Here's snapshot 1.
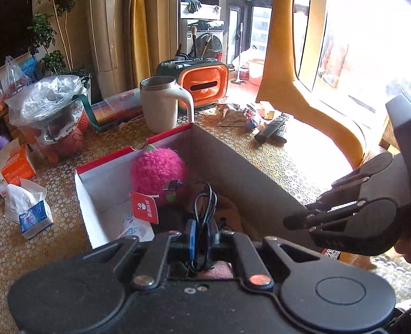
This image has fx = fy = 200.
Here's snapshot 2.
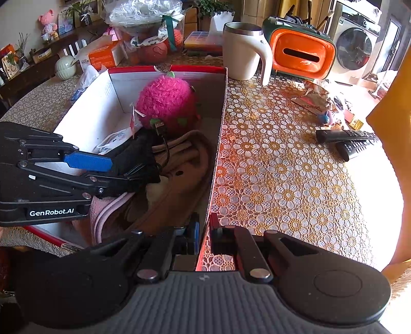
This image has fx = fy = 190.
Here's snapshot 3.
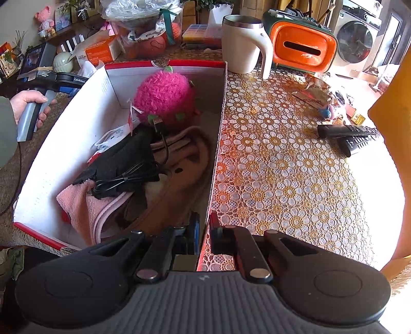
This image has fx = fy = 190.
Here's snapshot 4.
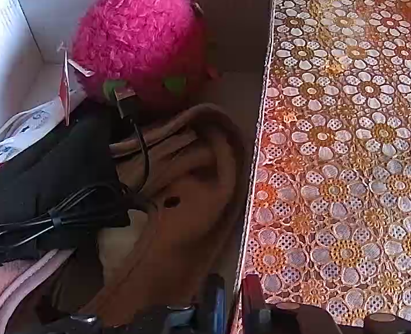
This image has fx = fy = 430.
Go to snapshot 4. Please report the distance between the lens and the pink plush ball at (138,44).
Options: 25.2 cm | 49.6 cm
25.2 cm
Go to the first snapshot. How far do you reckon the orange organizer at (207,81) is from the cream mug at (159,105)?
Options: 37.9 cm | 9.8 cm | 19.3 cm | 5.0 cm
19.3 cm
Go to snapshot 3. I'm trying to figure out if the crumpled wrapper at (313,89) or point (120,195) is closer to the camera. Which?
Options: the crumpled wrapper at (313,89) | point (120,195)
point (120,195)
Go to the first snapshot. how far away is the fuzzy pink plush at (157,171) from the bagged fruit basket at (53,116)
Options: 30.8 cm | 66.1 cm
30.8 cm
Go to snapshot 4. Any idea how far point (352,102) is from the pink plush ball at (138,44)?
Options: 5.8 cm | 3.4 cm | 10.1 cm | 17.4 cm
17.4 cm
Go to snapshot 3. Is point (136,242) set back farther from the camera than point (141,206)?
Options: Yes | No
No
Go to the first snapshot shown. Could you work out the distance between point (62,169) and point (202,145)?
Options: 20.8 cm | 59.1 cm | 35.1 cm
35.1 cm
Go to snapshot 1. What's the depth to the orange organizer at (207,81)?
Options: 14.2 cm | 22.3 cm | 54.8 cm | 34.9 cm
54.8 cm
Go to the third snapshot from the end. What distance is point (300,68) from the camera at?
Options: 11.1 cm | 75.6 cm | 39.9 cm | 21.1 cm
39.9 cm
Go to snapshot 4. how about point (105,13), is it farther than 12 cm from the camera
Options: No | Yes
Yes
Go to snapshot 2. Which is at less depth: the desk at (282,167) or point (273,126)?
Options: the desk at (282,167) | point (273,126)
the desk at (282,167)
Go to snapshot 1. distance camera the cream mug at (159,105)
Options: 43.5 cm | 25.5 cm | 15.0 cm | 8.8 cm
43.5 cm
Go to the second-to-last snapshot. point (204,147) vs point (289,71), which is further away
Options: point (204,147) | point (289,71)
point (289,71)
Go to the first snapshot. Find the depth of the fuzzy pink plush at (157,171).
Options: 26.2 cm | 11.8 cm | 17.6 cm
26.2 cm
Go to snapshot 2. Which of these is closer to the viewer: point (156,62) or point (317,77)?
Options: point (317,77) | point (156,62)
point (317,77)
